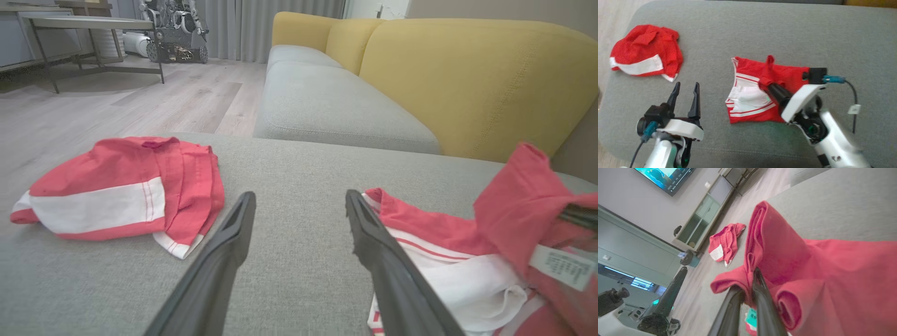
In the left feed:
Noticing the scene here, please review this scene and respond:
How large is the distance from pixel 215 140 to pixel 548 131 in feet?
2.823

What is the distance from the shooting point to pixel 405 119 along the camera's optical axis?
722 mm

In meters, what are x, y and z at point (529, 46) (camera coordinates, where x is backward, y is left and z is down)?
(-0.514, -0.555, -0.317)

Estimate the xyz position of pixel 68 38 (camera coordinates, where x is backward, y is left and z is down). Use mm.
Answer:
(-1805, 1958, -1193)

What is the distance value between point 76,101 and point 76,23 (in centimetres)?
48.5

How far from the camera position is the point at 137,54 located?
2.792m

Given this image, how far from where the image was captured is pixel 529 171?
6.55 inches

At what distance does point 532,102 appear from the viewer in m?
0.546

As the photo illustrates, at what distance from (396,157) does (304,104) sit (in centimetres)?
36.6

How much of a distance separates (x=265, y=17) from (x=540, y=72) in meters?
3.449

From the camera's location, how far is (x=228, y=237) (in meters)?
0.076

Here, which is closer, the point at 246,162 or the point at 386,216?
the point at 386,216

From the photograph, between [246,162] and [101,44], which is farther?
[101,44]

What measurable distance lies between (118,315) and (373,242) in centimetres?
20.4

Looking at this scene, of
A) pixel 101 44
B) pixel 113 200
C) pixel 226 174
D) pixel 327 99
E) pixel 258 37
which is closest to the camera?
pixel 113 200

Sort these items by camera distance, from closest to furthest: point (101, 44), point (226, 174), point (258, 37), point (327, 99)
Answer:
point (226, 174) → point (327, 99) → point (101, 44) → point (258, 37)

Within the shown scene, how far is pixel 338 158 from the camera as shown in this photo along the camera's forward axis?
40.2cm

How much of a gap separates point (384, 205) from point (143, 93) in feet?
6.625

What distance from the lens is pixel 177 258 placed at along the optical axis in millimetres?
209

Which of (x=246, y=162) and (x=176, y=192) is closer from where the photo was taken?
(x=176, y=192)

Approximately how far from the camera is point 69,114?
1.238 meters

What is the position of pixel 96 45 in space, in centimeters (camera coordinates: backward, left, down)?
(-206.5, 192.9, -126.3)

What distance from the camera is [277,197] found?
290mm
